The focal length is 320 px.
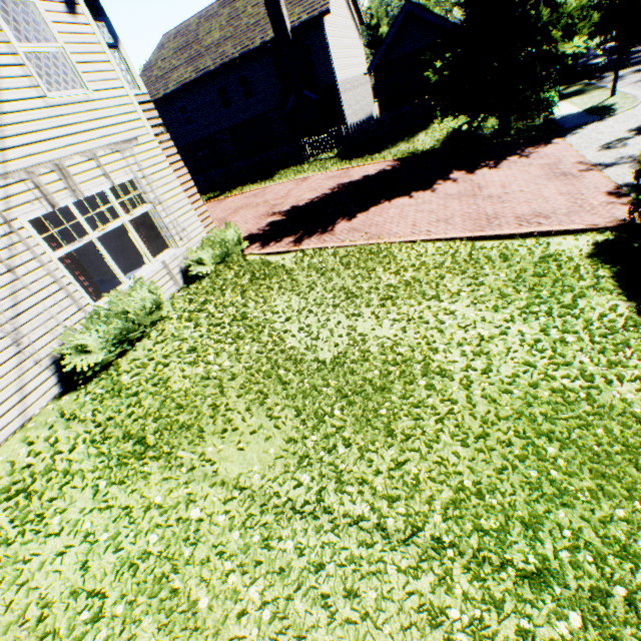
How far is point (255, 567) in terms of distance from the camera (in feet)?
10.8

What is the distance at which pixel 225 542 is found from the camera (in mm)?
3518

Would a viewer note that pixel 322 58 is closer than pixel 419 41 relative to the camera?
No

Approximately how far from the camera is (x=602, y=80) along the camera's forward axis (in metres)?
19.7

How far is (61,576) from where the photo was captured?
3.53 meters

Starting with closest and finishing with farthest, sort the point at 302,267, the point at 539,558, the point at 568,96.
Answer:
the point at 539,558, the point at 302,267, the point at 568,96

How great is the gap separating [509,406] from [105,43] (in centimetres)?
1085

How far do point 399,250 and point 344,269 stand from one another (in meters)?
1.56

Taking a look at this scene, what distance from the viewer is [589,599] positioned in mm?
2605

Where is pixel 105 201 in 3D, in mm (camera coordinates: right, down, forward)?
(-7672, -4238, 11445)

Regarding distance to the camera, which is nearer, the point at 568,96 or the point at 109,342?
the point at 109,342

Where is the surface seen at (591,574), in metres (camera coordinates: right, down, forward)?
(2.33, 2.18, 2.76)

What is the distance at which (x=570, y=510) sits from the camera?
3133 millimetres

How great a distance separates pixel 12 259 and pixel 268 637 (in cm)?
680

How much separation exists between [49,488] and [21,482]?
693mm

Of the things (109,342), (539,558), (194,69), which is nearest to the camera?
(539,558)

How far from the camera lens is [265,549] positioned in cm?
341

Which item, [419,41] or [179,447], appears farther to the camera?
[419,41]

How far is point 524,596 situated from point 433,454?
140 centimetres

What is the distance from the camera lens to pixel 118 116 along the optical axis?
293 inches

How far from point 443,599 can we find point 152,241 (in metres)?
9.04

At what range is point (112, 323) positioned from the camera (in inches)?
257

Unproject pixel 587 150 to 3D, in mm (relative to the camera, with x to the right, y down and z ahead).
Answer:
(9519, -6054, 11430)
